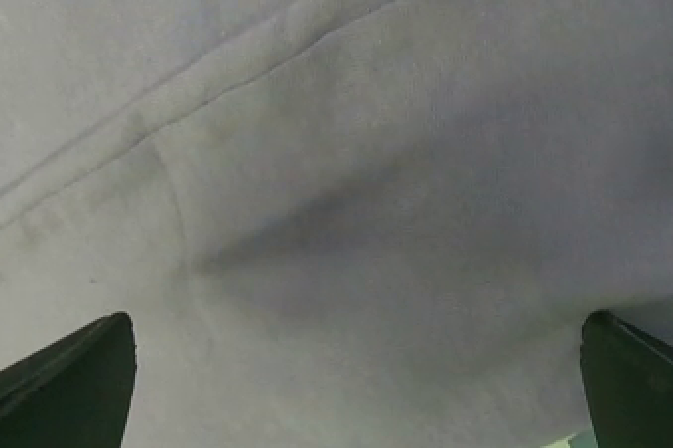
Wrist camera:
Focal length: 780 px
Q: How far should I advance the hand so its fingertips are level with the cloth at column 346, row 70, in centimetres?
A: Roughly 3.1 cm.
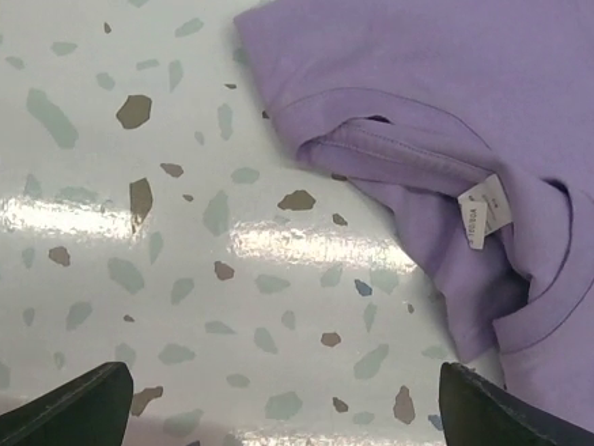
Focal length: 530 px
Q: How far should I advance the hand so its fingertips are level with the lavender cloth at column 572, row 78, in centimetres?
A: Roughly 20.7 cm.
